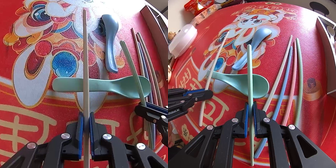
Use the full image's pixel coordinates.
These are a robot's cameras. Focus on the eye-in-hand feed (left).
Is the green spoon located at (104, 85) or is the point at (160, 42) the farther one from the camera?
The point at (160, 42).
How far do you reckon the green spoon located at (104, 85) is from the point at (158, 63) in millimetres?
199 mm.
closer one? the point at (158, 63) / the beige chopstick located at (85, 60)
The beige chopstick located at (85, 60).
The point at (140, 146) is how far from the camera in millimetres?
64 mm.
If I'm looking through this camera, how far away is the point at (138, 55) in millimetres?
202 mm.
